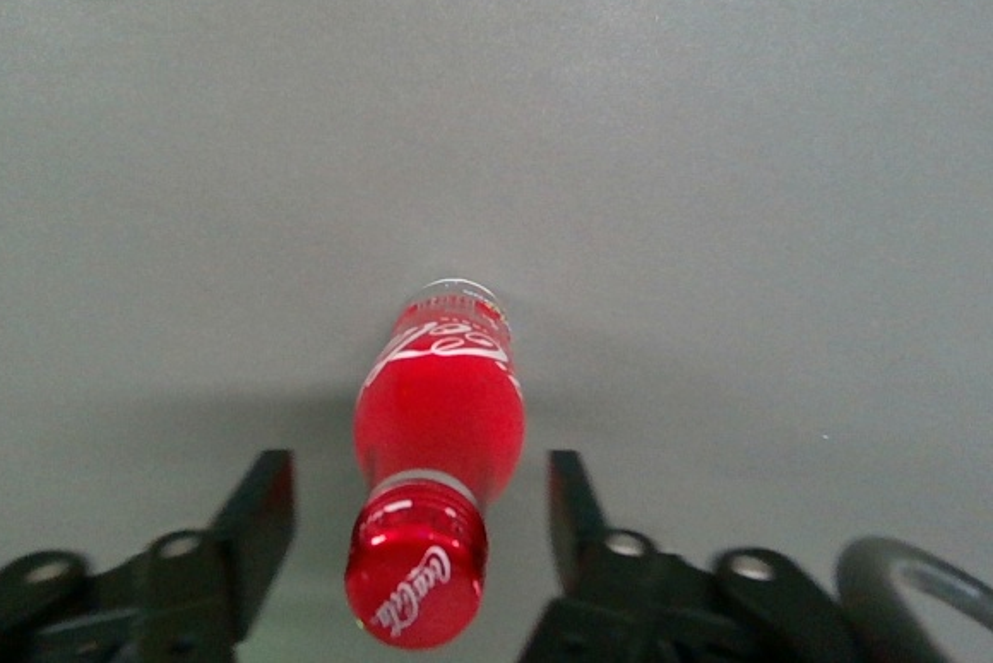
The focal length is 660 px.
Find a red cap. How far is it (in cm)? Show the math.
Pixel: (416, 564)
Opposite edges: (350, 556), (484, 572)
Size in pixels = √((484 − 350)² + (572 − 556)²) = 135 px
Actual size ≈ 2.3 cm
Distance = focal length × actual size / size in pixels = 660 × 2.3 / 135 = 11.2 cm
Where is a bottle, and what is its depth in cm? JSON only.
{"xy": [439, 413], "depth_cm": 15.6}
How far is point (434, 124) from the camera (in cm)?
28.9
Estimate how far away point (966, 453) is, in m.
0.31
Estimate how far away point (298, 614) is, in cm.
32.5
